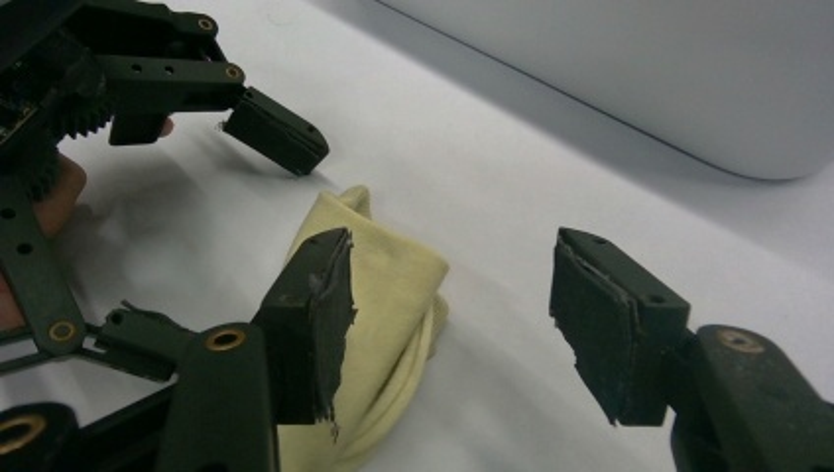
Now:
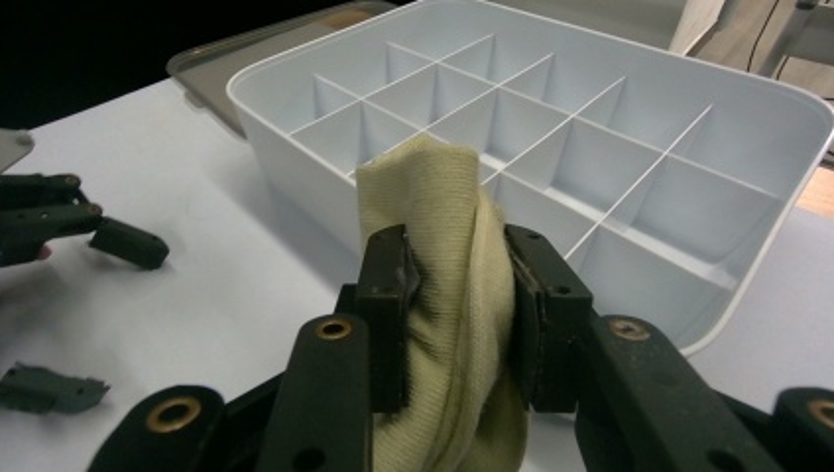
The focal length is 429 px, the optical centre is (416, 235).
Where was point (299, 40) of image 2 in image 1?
out of view
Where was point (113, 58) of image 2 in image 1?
out of view
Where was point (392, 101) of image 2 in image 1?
out of view
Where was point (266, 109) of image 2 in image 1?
out of view
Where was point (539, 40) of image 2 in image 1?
out of view
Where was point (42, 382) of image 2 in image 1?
moved
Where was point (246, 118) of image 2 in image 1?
out of view
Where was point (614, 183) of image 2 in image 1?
out of view
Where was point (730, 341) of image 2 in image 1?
out of view
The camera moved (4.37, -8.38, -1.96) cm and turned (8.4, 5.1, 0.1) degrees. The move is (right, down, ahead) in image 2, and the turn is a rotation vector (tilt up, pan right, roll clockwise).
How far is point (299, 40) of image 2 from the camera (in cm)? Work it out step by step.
Match in image 1: out of view, so can't triangulate
Depth ≈ 52.6 cm
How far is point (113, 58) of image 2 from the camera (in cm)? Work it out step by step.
Match in image 1: out of view, so can't triangulate
Depth ≈ 51.5 cm
